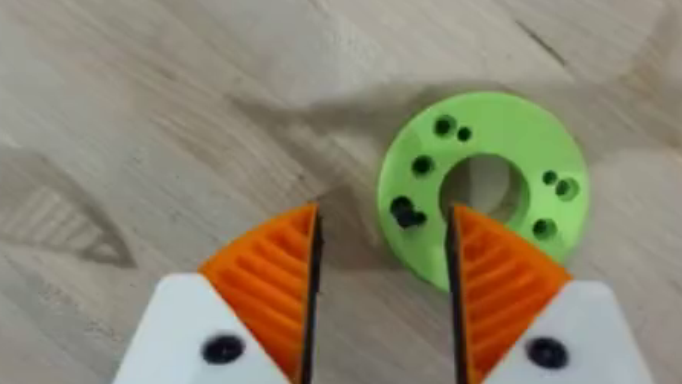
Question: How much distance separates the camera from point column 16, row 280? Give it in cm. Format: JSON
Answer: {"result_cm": 27.2}

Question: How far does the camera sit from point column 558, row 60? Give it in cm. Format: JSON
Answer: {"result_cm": 24.8}

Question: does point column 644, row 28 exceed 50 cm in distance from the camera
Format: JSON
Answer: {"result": false}

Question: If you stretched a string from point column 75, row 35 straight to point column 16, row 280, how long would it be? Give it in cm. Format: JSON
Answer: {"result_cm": 11.8}

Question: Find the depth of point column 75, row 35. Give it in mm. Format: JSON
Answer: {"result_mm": 264}

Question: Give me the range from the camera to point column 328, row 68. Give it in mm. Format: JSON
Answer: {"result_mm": 256}

